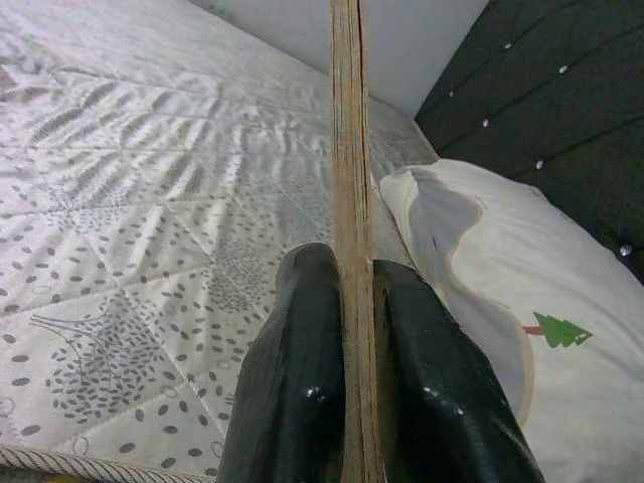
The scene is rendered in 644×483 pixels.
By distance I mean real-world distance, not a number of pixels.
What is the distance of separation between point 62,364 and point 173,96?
0.536 metres

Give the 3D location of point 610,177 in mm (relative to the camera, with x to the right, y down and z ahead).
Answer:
(503, -111, 722)

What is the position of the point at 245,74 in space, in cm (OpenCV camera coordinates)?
(-18.9, -39.0, 96.8)

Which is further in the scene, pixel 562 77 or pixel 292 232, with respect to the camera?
pixel 562 77

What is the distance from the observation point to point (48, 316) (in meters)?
0.298

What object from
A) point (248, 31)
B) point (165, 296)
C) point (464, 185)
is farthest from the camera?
point (248, 31)

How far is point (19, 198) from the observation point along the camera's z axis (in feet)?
1.206

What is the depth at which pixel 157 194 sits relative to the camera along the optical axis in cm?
46.8

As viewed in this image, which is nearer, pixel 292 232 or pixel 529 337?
pixel 529 337

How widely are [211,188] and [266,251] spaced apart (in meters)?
0.122

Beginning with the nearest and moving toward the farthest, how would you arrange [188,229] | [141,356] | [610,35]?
[141,356]
[188,229]
[610,35]

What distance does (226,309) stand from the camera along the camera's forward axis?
384mm

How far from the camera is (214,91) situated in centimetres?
79.7

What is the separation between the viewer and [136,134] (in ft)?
1.786

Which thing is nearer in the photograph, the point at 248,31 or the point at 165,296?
the point at 165,296

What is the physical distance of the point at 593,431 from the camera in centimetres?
34.8

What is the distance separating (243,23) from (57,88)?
3.048ft

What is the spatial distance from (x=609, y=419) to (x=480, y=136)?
0.877 meters

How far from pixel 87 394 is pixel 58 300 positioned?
8.3cm

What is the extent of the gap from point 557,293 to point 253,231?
352 mm

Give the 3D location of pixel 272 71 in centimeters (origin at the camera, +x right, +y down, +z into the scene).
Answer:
(-14.2, -45.3, 110.4)

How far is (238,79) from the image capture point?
921mm

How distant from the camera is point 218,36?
1.111 m
